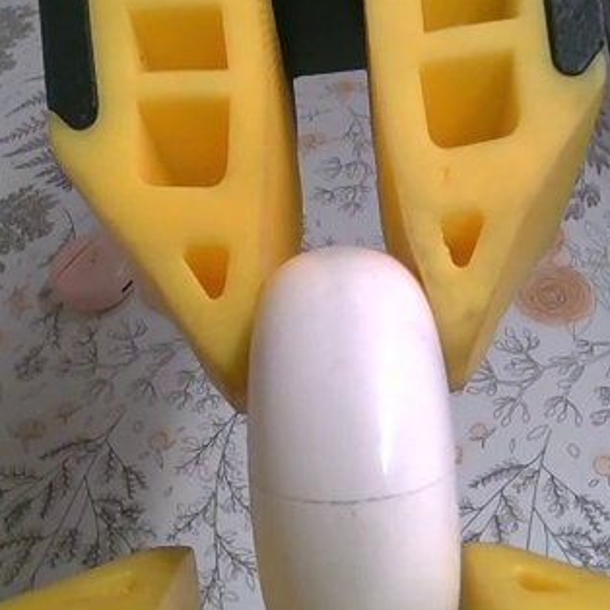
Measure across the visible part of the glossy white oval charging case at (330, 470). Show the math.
True span ≈ 2.0 cm
Edges: (251, 476), (453, 463)
Span in pixels = sqrt((453 - 251)^2 + (476 - 463)^2) = 202 px
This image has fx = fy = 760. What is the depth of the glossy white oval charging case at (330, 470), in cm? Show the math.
Distance = focal length * true span / span in pixels = 760 * 2.0 / 202 = 7.5 cm
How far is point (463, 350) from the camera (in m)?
0.084
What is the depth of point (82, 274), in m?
0.410
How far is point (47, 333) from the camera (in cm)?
41.3
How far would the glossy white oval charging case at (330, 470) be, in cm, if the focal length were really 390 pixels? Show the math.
Distance = focal length * true span / span in pixels = 390 * 2.0 / 202 = 3.9 cm
